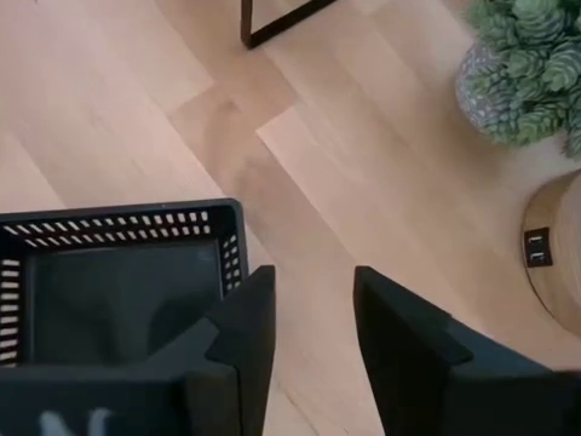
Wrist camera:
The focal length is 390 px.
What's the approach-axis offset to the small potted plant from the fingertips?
13.5 cm in the pointing direction.
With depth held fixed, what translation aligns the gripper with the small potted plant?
Slide 14.7 cm right and 5.7 cm up.
